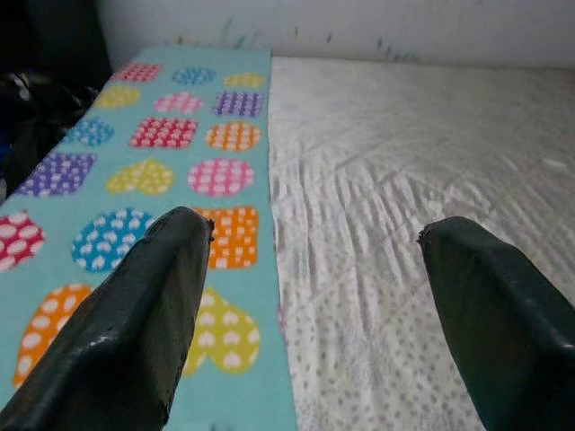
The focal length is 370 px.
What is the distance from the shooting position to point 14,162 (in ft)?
2.86

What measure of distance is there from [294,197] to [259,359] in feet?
1.06

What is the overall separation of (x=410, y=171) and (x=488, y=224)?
188 mm

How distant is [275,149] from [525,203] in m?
0.51

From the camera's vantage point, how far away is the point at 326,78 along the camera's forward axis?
1.15 metres

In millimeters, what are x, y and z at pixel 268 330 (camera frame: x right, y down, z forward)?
(-23, 149, 467)

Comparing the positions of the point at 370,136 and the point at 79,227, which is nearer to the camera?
the point at 79,227

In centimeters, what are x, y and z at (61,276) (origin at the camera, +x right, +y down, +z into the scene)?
(-31.8, 8.9, 51.9)

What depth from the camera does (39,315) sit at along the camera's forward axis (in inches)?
18.47

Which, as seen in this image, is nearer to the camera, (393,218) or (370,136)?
(393,218)

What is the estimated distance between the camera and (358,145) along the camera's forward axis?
0.84m

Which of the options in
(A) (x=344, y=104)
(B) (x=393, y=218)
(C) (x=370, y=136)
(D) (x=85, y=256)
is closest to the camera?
(D) (x=85, y=256)

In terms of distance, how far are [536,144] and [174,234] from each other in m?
1.05

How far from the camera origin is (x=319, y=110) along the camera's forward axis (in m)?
0.97

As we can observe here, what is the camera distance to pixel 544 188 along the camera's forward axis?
0.76 metres

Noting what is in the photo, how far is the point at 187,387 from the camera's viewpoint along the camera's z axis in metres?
0.41

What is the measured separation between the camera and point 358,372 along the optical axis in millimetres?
438

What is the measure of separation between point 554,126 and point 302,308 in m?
0.93

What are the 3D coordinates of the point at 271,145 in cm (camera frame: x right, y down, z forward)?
(-3.3, -15.0, 82.2)

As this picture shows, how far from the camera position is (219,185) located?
695 millimetres

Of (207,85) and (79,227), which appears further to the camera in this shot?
(207,85)

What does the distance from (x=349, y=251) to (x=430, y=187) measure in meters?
0.27

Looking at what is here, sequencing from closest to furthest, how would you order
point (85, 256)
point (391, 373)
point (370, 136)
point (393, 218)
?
point (391, 373), point (85, 256), point (393, 218), point (370, 136)
